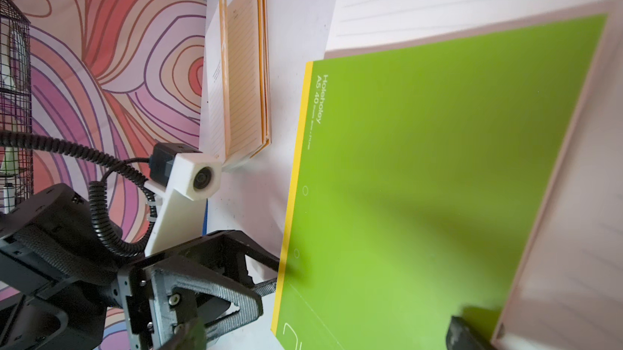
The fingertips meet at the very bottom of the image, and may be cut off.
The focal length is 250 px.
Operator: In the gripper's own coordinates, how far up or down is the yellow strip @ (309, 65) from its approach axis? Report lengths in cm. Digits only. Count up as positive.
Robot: 8.1
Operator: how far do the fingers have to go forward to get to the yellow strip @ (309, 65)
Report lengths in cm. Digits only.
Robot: 15.0
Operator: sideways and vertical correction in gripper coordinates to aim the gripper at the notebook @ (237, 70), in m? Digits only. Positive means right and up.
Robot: (-0.122, 0.072)
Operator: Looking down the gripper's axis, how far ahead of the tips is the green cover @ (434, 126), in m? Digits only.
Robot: 0.050
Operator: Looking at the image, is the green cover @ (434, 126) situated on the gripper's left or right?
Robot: right
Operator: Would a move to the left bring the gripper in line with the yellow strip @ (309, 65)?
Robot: yes
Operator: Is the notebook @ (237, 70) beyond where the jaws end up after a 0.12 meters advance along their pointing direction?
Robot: yes
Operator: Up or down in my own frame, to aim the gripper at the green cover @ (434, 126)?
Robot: up
